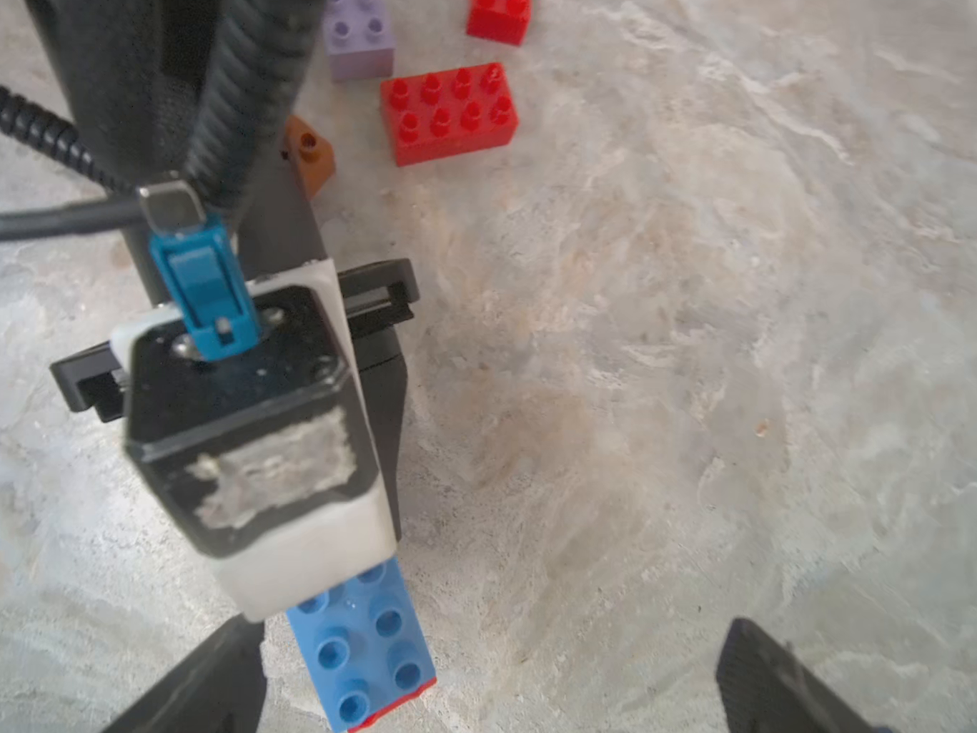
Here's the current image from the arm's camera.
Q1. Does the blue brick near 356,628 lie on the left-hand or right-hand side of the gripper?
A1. left

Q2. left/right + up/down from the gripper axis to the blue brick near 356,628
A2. left 4.5 centimeters and down 6.3 centimeters

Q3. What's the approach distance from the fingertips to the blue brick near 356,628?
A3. 4.8 centimeters

